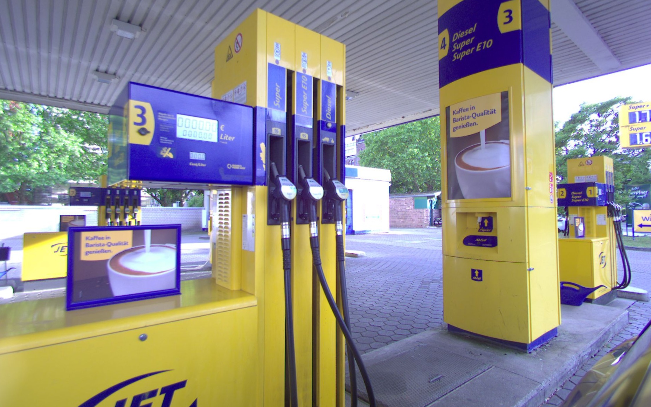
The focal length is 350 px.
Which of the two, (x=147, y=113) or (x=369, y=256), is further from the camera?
(x=369, y=256)

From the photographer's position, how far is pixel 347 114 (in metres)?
1.99

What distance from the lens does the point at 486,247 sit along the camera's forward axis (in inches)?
630

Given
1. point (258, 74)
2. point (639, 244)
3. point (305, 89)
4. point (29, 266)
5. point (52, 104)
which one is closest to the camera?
point (258, 74)

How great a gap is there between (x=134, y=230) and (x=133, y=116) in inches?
296

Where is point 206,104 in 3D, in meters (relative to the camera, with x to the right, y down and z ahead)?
(-0.45, -0.36, 1.29)

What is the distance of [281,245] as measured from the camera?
15720mm

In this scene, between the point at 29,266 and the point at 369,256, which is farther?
the point at 369,256

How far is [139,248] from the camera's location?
7450mm

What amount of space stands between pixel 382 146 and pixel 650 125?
25.9 m

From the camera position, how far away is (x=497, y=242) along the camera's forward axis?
18.2m

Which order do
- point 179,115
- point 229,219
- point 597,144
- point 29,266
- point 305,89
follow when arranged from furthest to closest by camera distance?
point 597,144
point 229,219
point 29,266
point 305,89
point 179,115

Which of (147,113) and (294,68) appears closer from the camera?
(147,113)

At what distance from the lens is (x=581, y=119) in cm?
2381

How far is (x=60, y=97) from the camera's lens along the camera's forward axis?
408 inches

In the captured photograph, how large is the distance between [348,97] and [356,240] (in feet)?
57.0

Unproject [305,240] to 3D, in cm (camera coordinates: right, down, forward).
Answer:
(-61, 106, 1053)

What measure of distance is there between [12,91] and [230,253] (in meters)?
7.86

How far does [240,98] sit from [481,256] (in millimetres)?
12221

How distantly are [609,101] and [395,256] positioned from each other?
2046 centimetres

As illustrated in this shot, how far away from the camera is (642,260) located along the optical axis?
12.1 m

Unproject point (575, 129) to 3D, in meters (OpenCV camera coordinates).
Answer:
(16.56, -4.76, 23.20)

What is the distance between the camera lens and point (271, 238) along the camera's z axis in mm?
19490
